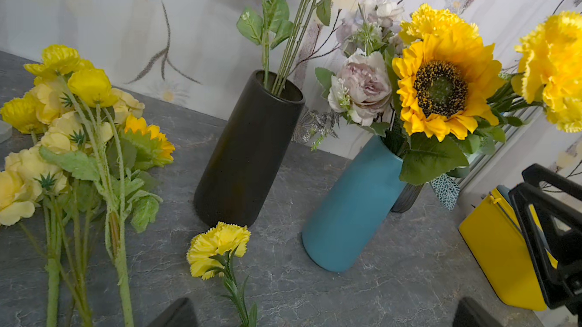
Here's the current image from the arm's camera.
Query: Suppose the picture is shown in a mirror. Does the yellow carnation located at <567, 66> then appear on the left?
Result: yes
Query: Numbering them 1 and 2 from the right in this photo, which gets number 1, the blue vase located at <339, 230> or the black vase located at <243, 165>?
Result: the blue vase
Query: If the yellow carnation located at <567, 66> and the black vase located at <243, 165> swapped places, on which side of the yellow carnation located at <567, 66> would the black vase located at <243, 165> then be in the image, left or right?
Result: right
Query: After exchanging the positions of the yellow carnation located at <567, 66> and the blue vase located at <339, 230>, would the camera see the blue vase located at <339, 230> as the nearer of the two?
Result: yes
